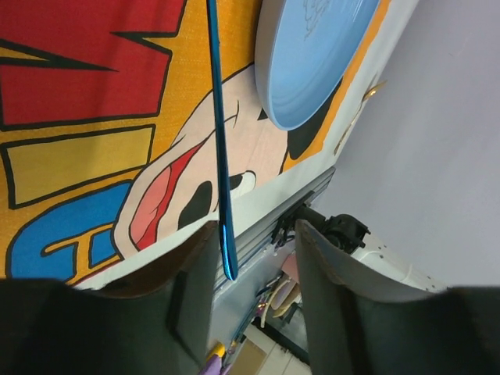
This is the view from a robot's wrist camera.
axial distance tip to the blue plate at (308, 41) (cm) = 19
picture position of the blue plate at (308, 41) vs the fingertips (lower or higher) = higher
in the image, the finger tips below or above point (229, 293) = above
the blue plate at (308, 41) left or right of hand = right
